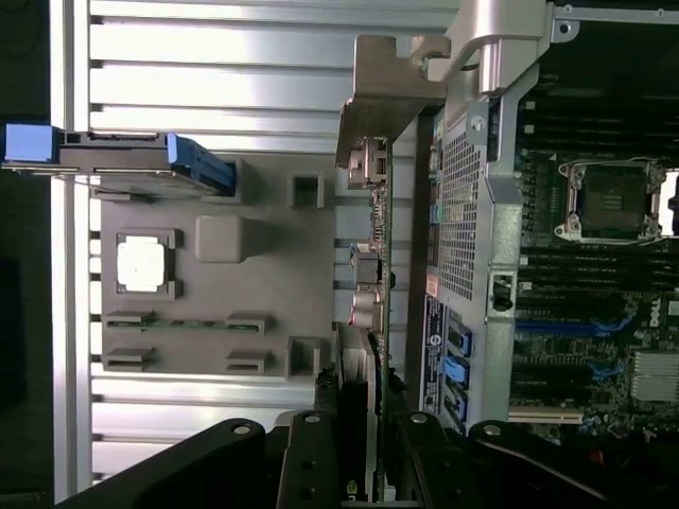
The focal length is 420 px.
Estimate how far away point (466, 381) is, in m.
0.256
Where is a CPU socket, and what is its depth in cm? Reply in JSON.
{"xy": [613, 195], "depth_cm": 37.4}
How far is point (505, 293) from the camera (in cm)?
23.1
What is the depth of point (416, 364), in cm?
38.9
